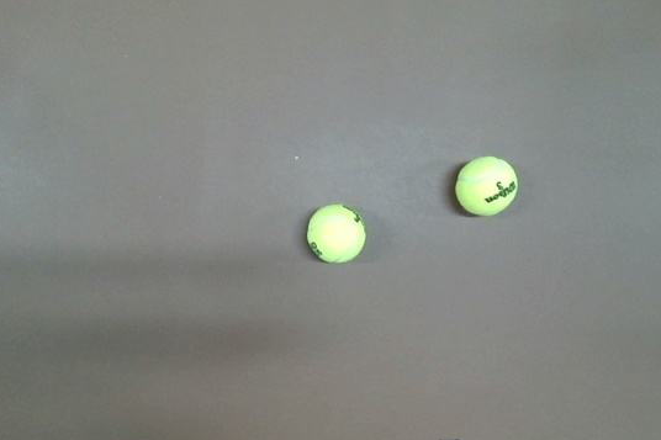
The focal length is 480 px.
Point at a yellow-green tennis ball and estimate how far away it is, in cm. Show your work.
Location: (487, 185)
Edge pixels: (455, 186), (517, 186)
Apparent size = 517 - 455 = 62 px
Physical size ≈ 6.8 cm
Depth = focal length · physical size / apparent size = 480 · 6.8 / 62 = 52.6 cm
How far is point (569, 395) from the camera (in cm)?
63.2
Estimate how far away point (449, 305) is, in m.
0.61
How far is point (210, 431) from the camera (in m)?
0.61
